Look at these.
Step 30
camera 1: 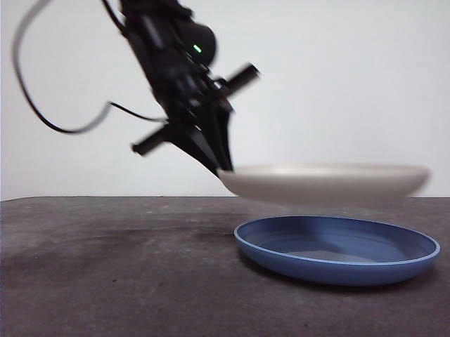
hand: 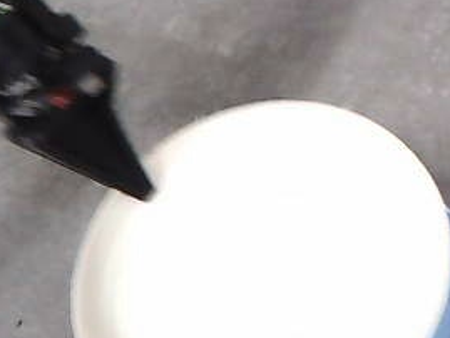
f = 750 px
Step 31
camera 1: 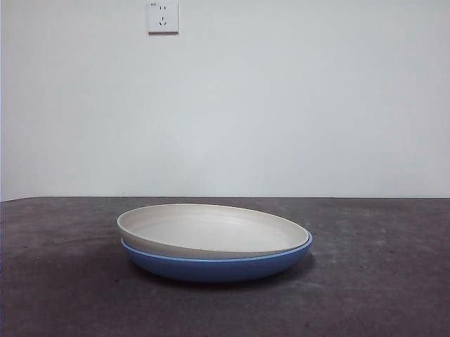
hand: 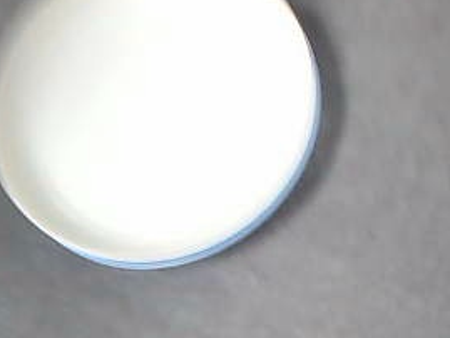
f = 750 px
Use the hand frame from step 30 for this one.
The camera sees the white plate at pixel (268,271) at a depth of 387 mm.
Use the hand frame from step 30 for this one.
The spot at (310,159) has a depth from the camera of 395 mm.
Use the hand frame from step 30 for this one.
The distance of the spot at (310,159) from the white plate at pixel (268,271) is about 63 mm.
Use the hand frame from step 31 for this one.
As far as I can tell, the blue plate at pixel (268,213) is 429 mm from the camera.
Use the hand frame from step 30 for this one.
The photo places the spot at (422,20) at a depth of 577 mm.
